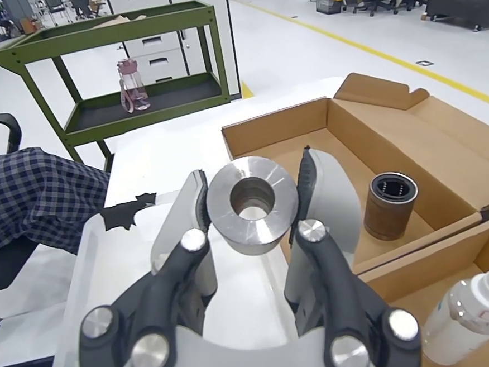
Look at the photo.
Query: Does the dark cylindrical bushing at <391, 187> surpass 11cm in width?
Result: No.
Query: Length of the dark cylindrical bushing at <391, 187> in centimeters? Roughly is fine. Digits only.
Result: 9
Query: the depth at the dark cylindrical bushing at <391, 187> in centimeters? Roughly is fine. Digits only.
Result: 32
